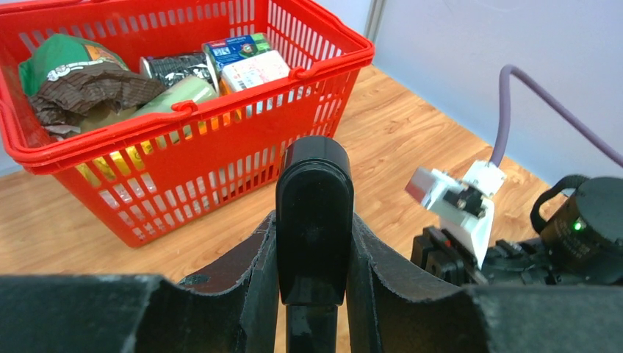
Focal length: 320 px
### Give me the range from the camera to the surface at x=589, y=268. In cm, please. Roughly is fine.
Around 21 cm.

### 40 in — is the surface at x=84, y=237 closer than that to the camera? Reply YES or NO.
YES.

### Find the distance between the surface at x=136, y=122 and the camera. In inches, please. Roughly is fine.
Around 12 in.

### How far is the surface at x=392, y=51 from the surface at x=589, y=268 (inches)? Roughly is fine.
Around 32 in.

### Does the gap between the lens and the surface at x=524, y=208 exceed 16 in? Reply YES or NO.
YES.

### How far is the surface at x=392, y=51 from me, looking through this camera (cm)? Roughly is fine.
Around 91 cm.

